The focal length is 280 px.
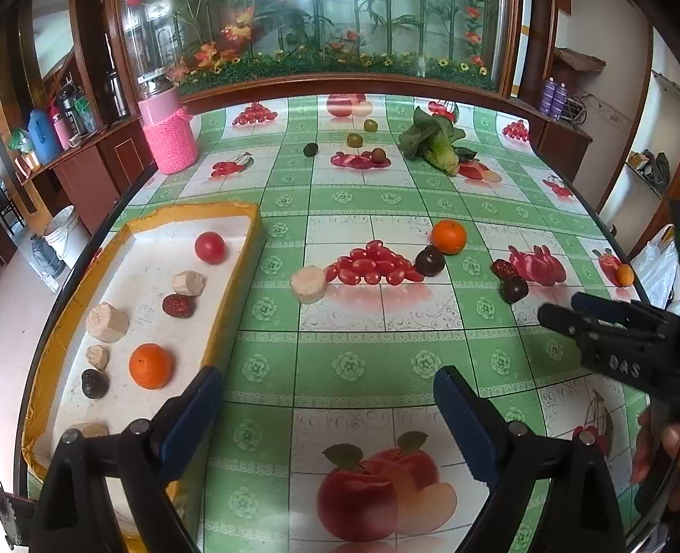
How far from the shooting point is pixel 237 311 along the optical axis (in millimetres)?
199

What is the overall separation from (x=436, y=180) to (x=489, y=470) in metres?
0.365

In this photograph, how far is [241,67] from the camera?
0.919 m

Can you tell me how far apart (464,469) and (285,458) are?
121 millimetres

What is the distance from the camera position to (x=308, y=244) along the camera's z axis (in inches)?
10.64

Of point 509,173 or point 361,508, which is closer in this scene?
point 361,508

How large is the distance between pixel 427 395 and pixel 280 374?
4.17 inches

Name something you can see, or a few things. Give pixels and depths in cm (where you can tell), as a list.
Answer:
- dark plum (94,383)
- green fruit-print tablecloth (364,368): 19.2 cm
- tomato (210,248): 23.8 cm
- yellow-rimmed tray (237,268): 19.2 cm
- red date (178,305): 20.5 cm

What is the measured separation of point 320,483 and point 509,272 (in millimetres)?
241

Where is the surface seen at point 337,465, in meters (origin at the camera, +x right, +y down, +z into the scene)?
(-0.001, 0.118, 0.147)

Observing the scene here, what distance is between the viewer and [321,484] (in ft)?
0.453

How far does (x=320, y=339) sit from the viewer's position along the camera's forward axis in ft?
0.679

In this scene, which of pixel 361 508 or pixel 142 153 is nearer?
pixel 361 508

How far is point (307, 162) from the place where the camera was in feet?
1.247

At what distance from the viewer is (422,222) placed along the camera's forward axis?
294mm

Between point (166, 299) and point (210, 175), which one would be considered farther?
point (210, 175)

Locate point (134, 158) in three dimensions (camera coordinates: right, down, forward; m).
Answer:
(-1.022, -0.612, 1.033)

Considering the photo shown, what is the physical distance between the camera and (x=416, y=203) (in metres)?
0.317
